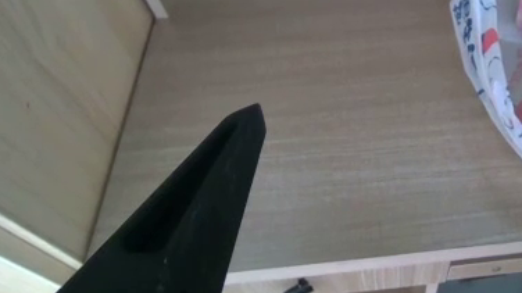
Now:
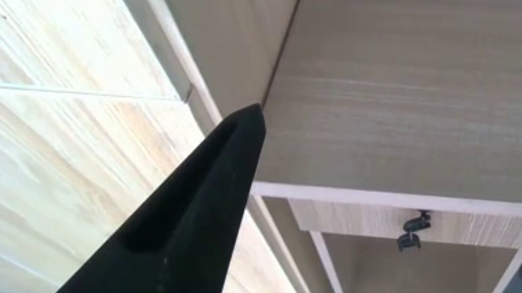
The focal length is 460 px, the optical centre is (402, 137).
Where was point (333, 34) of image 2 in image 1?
[182, 93]
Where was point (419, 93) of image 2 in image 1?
[281, 147]
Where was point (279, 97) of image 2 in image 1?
[121, 180]
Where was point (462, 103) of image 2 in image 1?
[328, 150]
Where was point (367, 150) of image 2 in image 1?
hidden
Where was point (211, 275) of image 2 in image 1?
on the gripper
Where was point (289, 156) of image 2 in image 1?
hidden
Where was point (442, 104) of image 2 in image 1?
[305, 156]
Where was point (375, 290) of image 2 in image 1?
out of view
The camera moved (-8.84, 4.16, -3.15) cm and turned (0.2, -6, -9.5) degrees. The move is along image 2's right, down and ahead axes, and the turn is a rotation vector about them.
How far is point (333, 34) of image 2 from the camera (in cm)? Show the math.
Match in image 1: (182, 93)
Lens distortion: small
Corrected for the turn = (182, 93) rotated by (-0.2, 6, 9.5) degrees = (248, 66)
Shift in x = 248 - 333 = -85 px
Pixels from centre = 248 - 402 = -154 px
Depth = (focal length · move right - pixels from centre · move ahead) / shift = (460 · (-8.84) - (-154) · (-3.15)) / (-85) = (-4066.4 - 485.1) / (-85) = -4551.5 / (-85) = 53.5 cm
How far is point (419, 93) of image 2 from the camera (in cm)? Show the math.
Match in image 1: (281, 147)
Lens distortion: small
Corrected for the turn = (281, 147) rotated by (-0.2, 6, 9.5) degrees = (331, 133)
Shift in x = 331 - 419 = -88 px
Pixels from centre = 331 - 402 = -71 px
Depth = (focal length · move right - pixels from centre · move ahead) / shift = (460 · (-8.84) - (-71) · (-3.15)) / (-88) = (-4066.4 - 223.65) / (-88) = -4290.05 / (-88) = 48.8 cm
